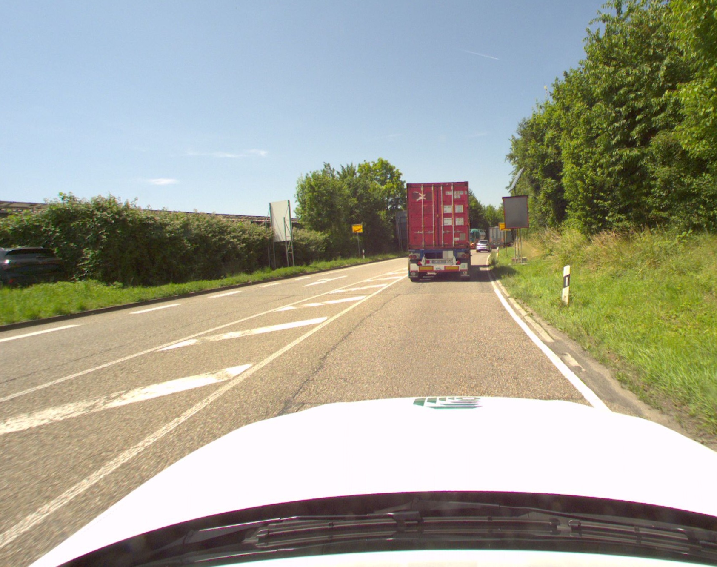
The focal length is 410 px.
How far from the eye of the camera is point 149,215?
17037mm

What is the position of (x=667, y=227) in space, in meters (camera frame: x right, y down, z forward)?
(9.34, -1.62, 10.84)

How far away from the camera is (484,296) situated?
1089cm

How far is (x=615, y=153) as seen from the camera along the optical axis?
409 inches

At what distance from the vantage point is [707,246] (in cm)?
772

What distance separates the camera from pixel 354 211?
46804 mm

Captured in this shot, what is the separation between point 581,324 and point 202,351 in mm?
5724

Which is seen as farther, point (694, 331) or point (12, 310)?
point (12, 310)

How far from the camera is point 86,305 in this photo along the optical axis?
39.1 feet

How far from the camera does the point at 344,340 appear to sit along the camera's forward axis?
22.2ft

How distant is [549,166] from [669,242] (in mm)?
14975

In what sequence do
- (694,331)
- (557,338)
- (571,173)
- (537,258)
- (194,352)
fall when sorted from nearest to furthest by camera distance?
1. (694,331)
2. (557,338)
3. (194,352)
4. (571,173)
5. (537,258)

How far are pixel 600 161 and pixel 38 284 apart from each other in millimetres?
17541

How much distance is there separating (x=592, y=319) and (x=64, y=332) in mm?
9533

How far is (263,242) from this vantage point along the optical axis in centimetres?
2481

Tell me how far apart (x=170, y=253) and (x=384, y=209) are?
41.1m

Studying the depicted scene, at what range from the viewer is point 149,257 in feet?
57.3

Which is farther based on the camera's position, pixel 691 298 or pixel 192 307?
pixel 192 307

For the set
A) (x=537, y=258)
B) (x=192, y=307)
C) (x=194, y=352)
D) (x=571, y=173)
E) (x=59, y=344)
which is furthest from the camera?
(x=537, y=258)

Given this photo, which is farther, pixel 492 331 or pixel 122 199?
pixel 122 199

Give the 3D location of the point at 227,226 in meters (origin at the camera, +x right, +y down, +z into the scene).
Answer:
(-6.26, -2.87, 22.07)

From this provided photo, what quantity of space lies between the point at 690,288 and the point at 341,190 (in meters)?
33.7

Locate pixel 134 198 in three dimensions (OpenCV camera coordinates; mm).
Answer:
(-8191, -3265, 17398)
